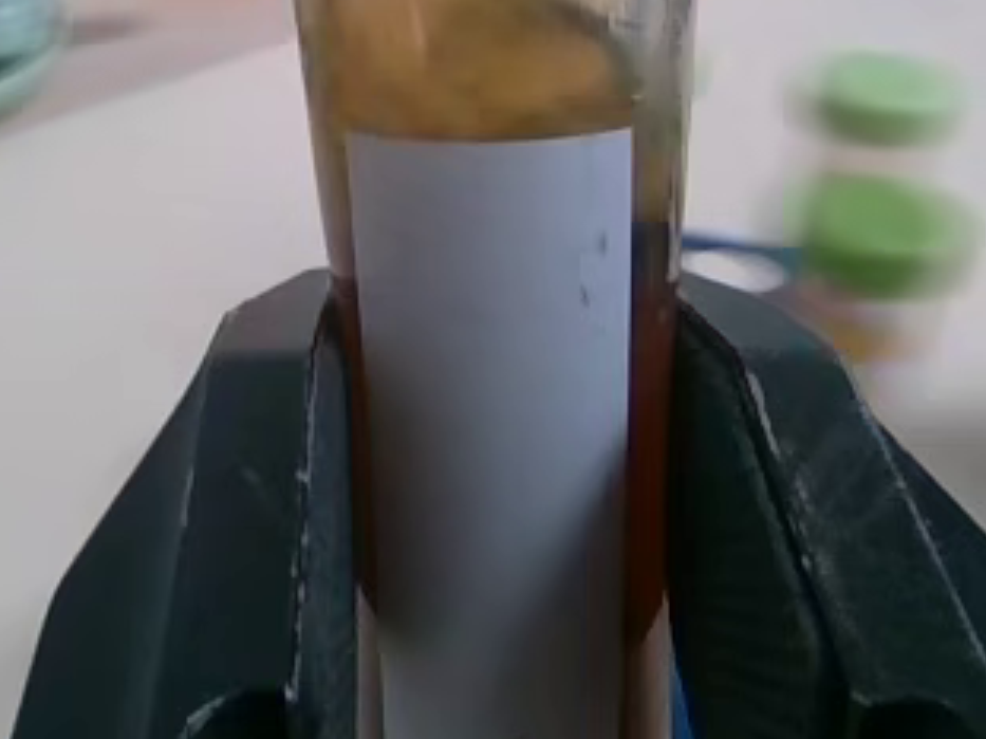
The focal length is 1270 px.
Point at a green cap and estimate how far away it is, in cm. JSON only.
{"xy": [879, 236], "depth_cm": 24.8}
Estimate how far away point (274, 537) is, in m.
0.065
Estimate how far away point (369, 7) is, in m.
0.075
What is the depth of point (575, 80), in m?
0.074
